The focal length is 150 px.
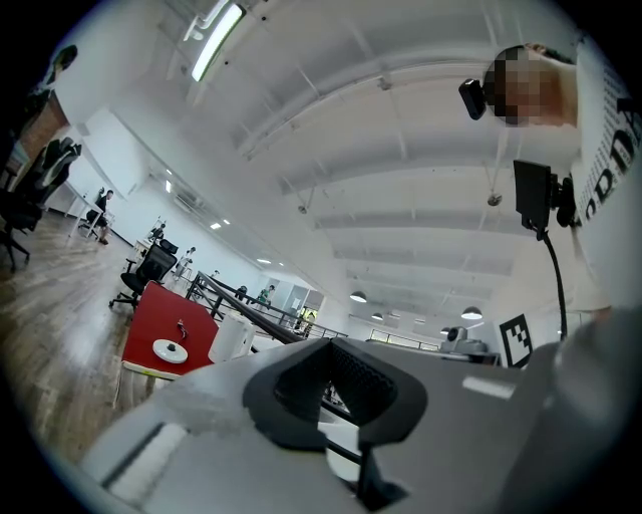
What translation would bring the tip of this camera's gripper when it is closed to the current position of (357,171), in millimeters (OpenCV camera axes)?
(572, -1593, 2201)

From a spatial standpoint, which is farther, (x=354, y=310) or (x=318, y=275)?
(x=354, y=310)

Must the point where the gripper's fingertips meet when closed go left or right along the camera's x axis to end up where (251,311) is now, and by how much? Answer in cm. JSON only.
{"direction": "left", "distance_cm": 53.8}

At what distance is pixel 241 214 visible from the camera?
2754 mm

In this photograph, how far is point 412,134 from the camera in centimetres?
150.4

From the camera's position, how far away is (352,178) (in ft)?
7.732

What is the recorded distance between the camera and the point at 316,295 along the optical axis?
5.767 m

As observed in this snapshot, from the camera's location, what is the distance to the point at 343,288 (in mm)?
6298

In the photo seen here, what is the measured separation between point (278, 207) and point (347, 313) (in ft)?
16.971

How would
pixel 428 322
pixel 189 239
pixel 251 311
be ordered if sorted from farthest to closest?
pixel 428 322
pixel 189 239
pixel 251 311

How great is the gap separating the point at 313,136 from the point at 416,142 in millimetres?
1546

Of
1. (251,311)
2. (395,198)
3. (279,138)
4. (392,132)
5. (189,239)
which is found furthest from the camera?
(189,239)

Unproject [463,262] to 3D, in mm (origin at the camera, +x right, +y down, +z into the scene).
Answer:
(3677, 10, 3138)

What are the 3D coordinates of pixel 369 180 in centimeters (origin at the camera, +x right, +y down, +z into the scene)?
(76.5, -135.5, 227.5)

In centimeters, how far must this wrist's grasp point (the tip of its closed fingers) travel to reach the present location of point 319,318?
562.7

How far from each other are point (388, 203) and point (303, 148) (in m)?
1.904

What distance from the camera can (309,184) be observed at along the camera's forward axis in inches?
113.47

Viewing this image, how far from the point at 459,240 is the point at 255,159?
4.703 metres

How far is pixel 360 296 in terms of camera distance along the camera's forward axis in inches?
159.82

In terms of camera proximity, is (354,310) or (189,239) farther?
(354,310)

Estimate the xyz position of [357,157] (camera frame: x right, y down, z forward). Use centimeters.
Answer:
(55.6, -170.5, 214.6)

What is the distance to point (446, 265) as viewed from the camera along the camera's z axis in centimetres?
338.4

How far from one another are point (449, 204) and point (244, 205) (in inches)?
154.78

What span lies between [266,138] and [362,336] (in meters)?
7.061

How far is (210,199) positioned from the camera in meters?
2.228

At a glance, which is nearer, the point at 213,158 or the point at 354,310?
the point at 213,158

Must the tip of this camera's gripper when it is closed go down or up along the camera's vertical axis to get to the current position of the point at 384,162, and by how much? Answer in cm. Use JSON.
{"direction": "up", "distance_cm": 163.8}
